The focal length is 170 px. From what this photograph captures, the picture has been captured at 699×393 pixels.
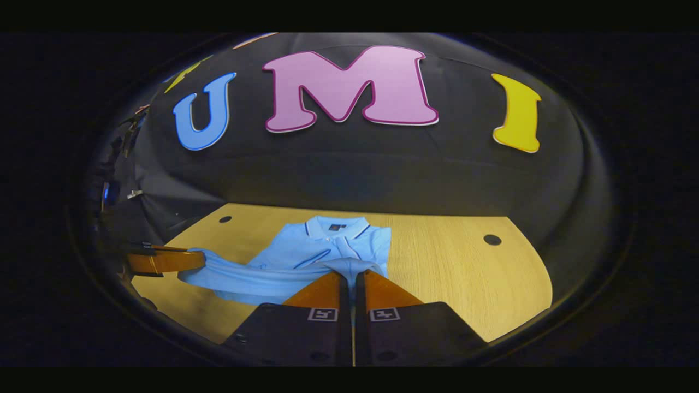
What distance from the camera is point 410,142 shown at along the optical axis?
33.8 cm

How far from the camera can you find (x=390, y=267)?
1.039ft

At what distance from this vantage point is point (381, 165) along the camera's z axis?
400 millimetres

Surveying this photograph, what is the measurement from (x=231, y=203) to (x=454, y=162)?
897 mm

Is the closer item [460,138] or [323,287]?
[323,287]

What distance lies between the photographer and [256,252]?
1.176 feet

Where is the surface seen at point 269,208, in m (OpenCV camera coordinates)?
(-0.308, -0.004, 0.582)

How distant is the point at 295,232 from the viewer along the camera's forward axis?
0.421 m

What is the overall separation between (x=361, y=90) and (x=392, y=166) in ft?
0.759

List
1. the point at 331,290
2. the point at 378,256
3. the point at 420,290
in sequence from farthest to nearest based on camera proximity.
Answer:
the point at 378,256
the point at 420,290
the point at 331,290

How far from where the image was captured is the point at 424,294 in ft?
0.783

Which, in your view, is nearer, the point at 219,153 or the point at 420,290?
the point at 420,290

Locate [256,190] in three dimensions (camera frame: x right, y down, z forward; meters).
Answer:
(-0.348, -0.083, 0.539)

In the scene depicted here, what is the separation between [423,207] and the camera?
1.560ft

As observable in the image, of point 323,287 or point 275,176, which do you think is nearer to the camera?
point 323,287

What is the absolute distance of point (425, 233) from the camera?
1.353 ft

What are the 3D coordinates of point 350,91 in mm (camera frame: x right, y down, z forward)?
(2, -290, 263)

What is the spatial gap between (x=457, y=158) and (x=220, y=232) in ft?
2.574

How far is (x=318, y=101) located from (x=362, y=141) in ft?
0.515

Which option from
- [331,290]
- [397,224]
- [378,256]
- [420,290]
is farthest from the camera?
[397,224]

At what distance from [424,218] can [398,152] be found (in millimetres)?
250

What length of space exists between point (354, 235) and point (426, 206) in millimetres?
248

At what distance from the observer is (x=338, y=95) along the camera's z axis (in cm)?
27.2
